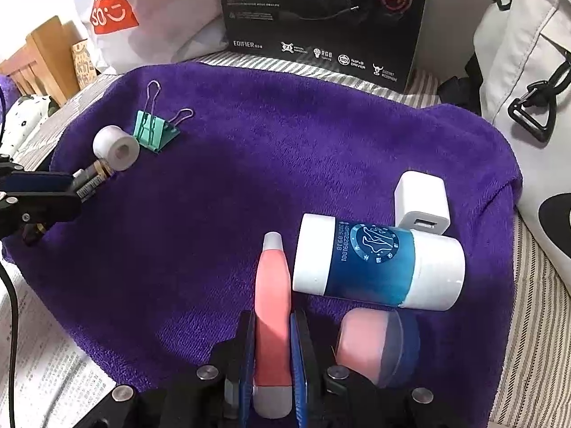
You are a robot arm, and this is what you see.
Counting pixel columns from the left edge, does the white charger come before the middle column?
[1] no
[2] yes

[1]

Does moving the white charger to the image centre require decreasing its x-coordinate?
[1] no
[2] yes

[2]

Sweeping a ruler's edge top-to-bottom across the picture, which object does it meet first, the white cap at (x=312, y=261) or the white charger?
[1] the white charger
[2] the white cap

[1]

